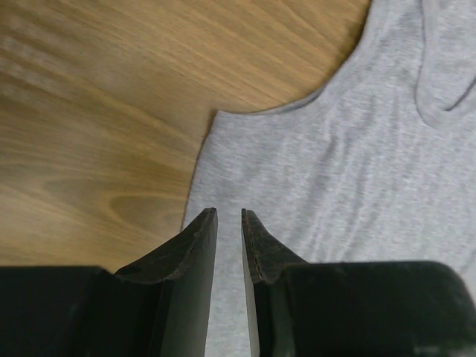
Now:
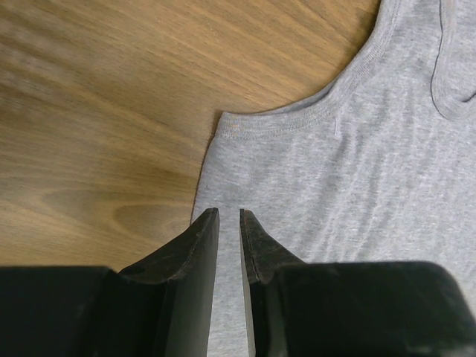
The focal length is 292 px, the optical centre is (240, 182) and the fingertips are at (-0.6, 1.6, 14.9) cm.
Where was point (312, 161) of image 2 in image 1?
[301, 160]
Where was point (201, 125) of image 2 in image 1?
[197, 122]
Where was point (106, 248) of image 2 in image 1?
[102, 236]
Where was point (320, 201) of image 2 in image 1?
[308, 200]
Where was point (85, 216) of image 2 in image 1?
[83, 205]
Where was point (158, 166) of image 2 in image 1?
[155, 159]
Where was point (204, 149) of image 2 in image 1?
[199, 144]
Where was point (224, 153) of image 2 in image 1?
[218, 150]
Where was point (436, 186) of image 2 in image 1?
[421, 190]
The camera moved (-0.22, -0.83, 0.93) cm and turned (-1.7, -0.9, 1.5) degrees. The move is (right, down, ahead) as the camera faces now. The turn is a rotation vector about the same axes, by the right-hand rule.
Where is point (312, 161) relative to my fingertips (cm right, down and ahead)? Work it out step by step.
Same point in image 1: (301, 160)
Lens distortion: small
Corrected for the turn = (301, 160) rotated by (1.7, 0.9, -1.5) degrees = (305, 150)
Disparity in y = 150 - 161 = -11 px
Pixels from centre = 150 - 182 = -32 px
Depth = (focal length * move down - pixels from centre * move ahead) / disparity = (292 * (-0.83) - (-32) * 0.93) / (-11) = (-242.36 - (-29.76)) / (-11) = -212.6 / (-11) = 19.3 cm
Right of the camera = (x - centre x) * depth / focal length = (312 - 240) * 19.3 / 292 = 4.8 cm
Down from the camera = (y - centre y) * depth / focal length = (161 - 182) * 19.3 / 292 = -1.4 cm
From the fingertips = (right, down, depth) - fingertips = (4.8, -1.4, 19.3) - (-0.6, 1.6, 14.9) = (5.4, -3.0, 4.4) cm
Between the fingers? no
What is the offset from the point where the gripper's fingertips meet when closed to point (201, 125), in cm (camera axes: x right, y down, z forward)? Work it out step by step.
Same point in image 1: (197, 122)
Lens distortion: small
Corrected for the turn = (197, 122) rotated by (1.7, 0.9, -1.5) degrees = (200, 114)
Disparity in y = 114 - 125 = -11 px
Pixels from centre = 114 - 182 = -68 px
Depth = (focal length * move down - pixels from centre * move ahead) / disparity = (292 * (-0.83) - (-68) * 0.93) / (-11) = (-242.36 - (-63.24)) / (-11) = -179.12 / (-11) = 16.3 cm
Right of the camera = (x - centre x) * depth / focal length = (201 - 240) * 16.3 / 292 = -2.2 cm
Down from the camera = (y - centre y) * depth / focal length = (125 - 182) * 16.3 / 292 = -3.2 cm
From the fingertips = (right, down, depth) - fingertips = (-2.2, -3.2, 16.3) - (-0.6, 1.6, 14.9) = (-1.6, -4.8, 1.4) cm
Between the fingers? no
